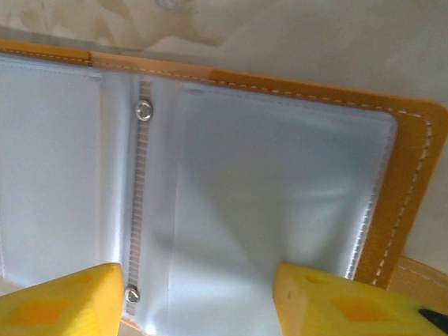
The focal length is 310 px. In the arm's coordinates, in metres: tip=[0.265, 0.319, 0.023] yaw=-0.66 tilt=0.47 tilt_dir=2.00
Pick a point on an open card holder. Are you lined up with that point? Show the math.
Open card holder: pixel (264, 167)
Where the gripper would land: (208, 271)
Gap right in the image ≈ 0.015 m
Gap up in the image ≈ 0.034 m
Image right, in the arm's axes = (cos(yaw), sin(yaw)) = (cos(-0.66), sin(-0.66)) = (0.790, -0.613)
Image up, in the arm's axes = (-sin(yaw), cos(yaw)) = (0.613, 0.790)
Move = gap right × image right + gap up × image up = 0.015 × (0.790, -0.613) + 0.034 × (0.613, 0.790) = (0.033, 0.018) m
Target = tip + move = (0.265, 0.319) + (0.033, 0.018) = (0.298, 0.337) m
Length of the move = √(0.033² + 0.018²) = 0.038 m
Lined up (within 0.02 m)? 0.038 ≥ 0.02, so no
